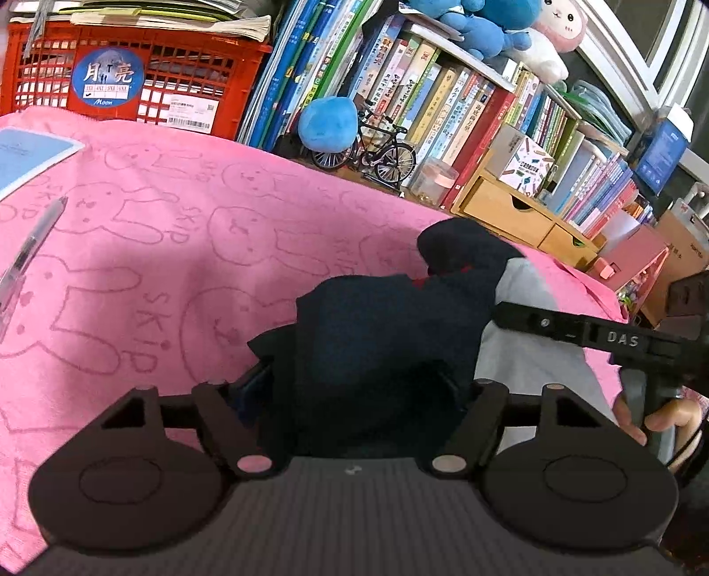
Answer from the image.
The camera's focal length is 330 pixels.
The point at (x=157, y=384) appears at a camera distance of 128 mm.
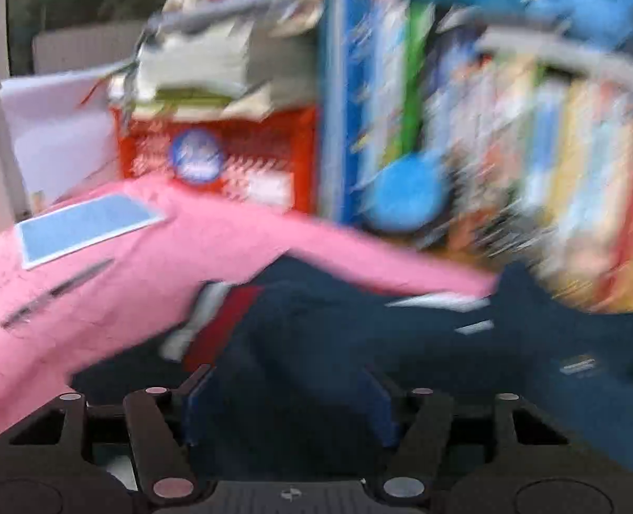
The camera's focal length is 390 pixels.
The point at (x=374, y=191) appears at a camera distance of 386 mm.
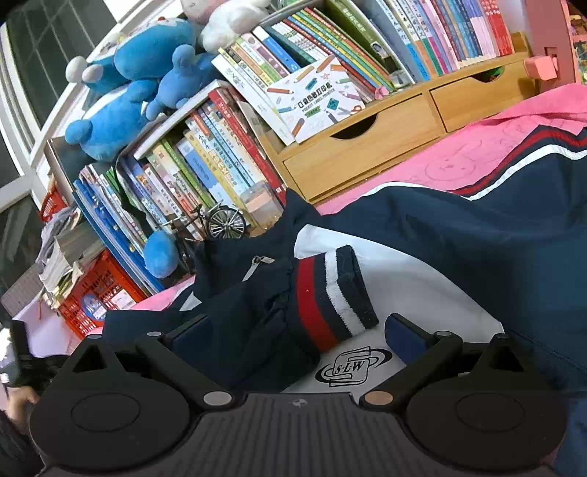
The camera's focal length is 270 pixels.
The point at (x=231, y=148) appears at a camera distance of 409 mm.
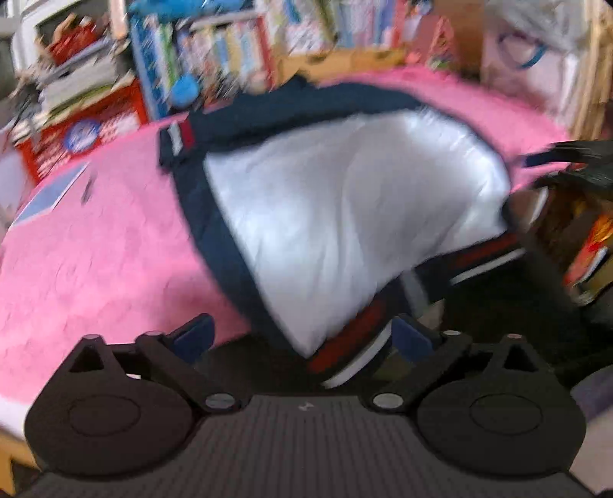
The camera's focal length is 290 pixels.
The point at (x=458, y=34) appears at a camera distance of 636 mm.
